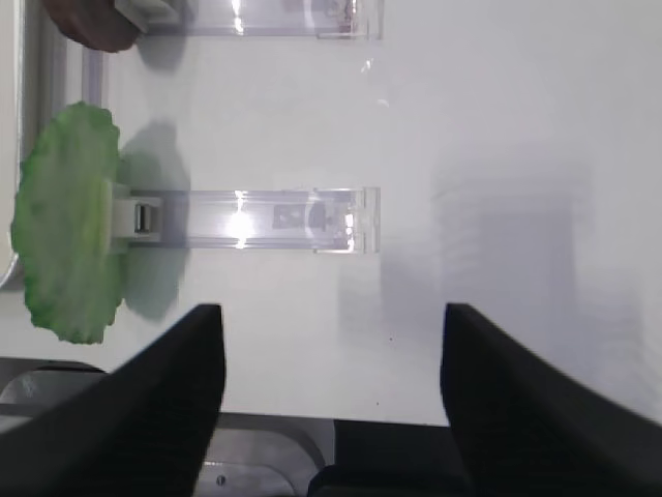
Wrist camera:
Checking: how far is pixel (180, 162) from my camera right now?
Around 304 millimetres.
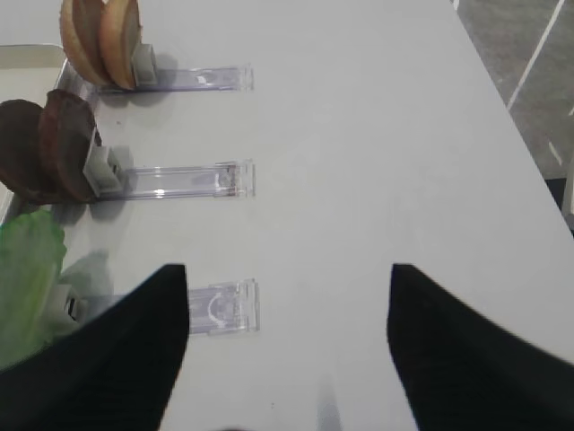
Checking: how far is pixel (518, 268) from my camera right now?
Around 360 millimetres.
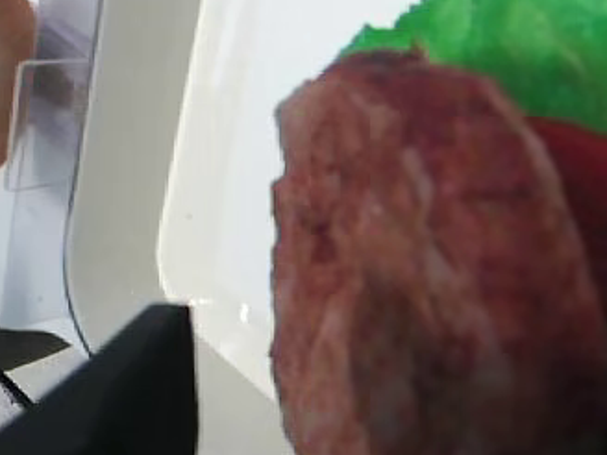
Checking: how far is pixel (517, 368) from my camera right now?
Around 94 millimetres.
